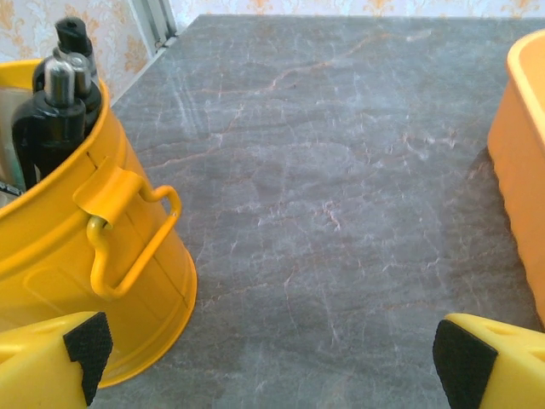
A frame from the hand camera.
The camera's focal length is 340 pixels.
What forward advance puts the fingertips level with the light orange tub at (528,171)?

3.3 in.

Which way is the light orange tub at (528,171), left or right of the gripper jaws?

Right.

